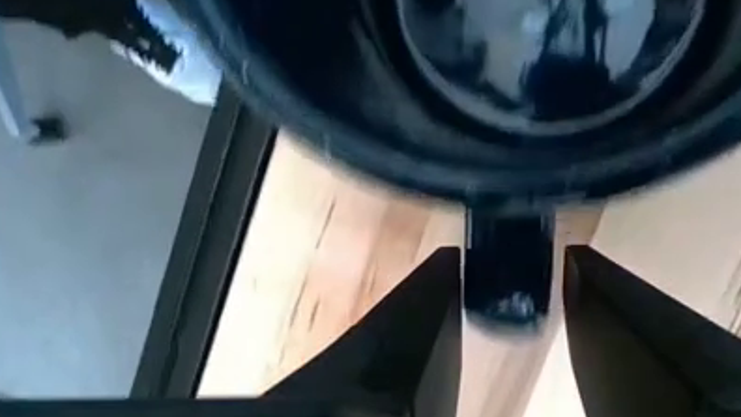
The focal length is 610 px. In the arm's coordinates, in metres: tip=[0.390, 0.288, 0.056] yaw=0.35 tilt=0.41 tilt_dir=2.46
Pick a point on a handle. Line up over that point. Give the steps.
Handle: pixel (511, 240)
Going straight down, the gripper lands at: (519, 272)
Error right in the image ~ 0.000 m
Error up in the image ~ 0.006 m
Image right, in the arm's axes = (cos(yaw), sin(yaw)) = (cos(0.35), sin(0.35)) = (0.939, 0.343)
Image up, in the arm's axes = (-sin(yaw), cos(yaw)) = (-0.343, 0.939)
Move = error right * image right + error up * image up = 0.000 * (0.939, 0.343) + 0.006 * (-0.343, 0.939) = (-0.002, 0.006) m
Target = tip + move = (0.390, 0.288) + (-0.002, 0.006) = (0.388, 0.294) m
Distance to move = sqrt((-0.002)**2 + 0.006**2) = 0.006 m
Lined up to begin with (within 0.02 m)? 0.006 < 0.02, so yes
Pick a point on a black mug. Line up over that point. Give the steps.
Black mug: pixel (523, 10)
Going straight down, the gripper lands at: (519, 272)
Error right in the image ~ -0.004 m
Error up in the image ~ 0.057 m
Image right, in the arm's axes = (cos(yaw), sin(yaw)) = (cos(0.35), sin(0.35)) = (0.939, 0.343)
Image up, in the arm's axes = (-sin(yaw), cos(yaw)) = (-0.343, 0.939)
Move = error right * image right + error up * image up = -0.004 * (0.939, 0.343) + 0.057 * (-0.343, 0.939) = (-0.023, 0.052) m
Target = tip + move = (0.390, 0.288) + (-0.023, 0.052) = (0.367, 0.340) m
Distance to move = sqrt((-0.023)**2 + 0.052**2) = 0.057 m
Lined up to begin with (within 0.02 m)? 0.057 >= 0.02, so no
